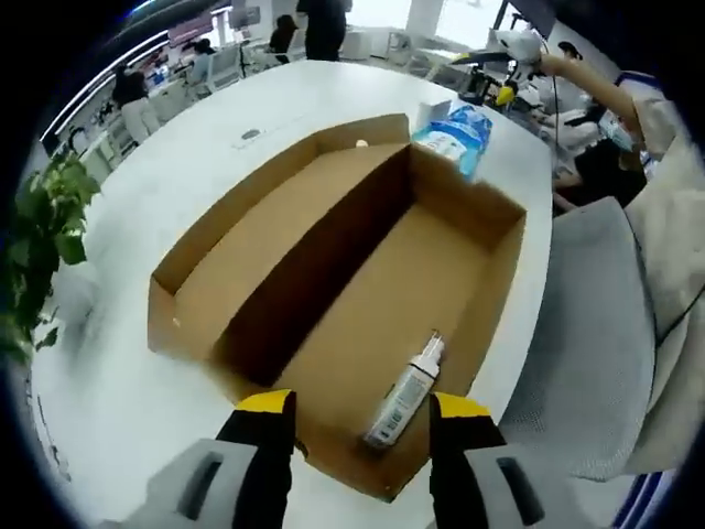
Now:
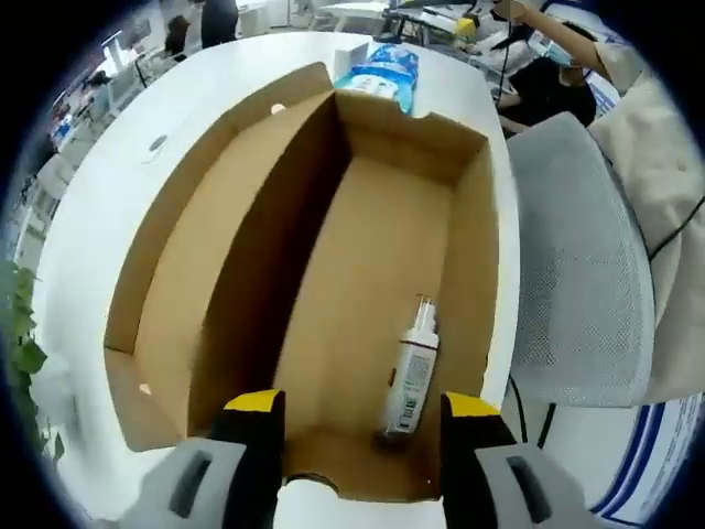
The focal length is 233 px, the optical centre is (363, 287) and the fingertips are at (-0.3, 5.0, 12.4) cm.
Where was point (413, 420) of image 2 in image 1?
[395, 432]
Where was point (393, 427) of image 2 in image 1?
[375, 432]
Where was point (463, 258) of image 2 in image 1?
[478, 309]
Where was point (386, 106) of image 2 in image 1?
[449, 167]
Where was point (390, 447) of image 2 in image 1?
[370, 450]
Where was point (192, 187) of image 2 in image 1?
[271, 187]
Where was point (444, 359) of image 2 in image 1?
[438, 387]
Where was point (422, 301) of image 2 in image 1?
[434, 336]
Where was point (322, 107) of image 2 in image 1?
[397, 155]
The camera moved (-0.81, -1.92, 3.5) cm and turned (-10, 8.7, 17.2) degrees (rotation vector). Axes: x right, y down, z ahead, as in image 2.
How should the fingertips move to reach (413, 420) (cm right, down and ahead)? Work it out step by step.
In image 1: (395, 432)
Lens distortion: large, but it has little effect on this depth
Corrected for the turn = (395, 432) rotated by (10, -8.7, -17.2) degrees = (390, 370)
Disparity in y = 370 - 420 = -50 px
Pixels from centre = 370 - 287 = 83 px
Depth = (focal length * move down - pixels from centre * move ahead) / disparity = (233 * (-1.92) - 83 * 3.5) / (-50) = (-447.36 - 290.5) / (-50) = -737.86 / (-50) = 14.8 cm
Right of the camera ~ 3.7 cm
Down from the camera ~ 9.8 cm
Offset = (right, down, depth) - fingertips = (3.7, 9.8, 14.8) - (-0.3, 5.0, 12.4) = (4.0, 4.8, 2.4) cm
Is that point where the fingertips would close? no
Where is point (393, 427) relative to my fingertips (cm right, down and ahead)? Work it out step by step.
In image 1: (375, 432)
Lens distortion: large, but it has little effect on this depth
Corrected for the turn = (375, 432) rotated by (10, -8.7, -17.2) degrees = (373, 376)
Disparity in y = 376 - 427 = -51 px
Pixels from centre = 376 - 287 = 89 px
Depth = (focal length * move down - pixels from centre * move ahead) / disparity = (233 * (-1.92) - 89 * 3.5) / (-51) = (-447.36 - 311.5) / (-51) = -758.86 / (-51) = 14.9 cm
Right of the camera ~ 2.3 cm
Down from the camera ~ 10.4 cm
Offset = (right, down, depth) - fingertips = (2.3, 10.4, 14.9) - (-0.3, 5.0, 12.4) = (2.6, 5.4, 2.5) cm
Is that point where the fingertips would close? no
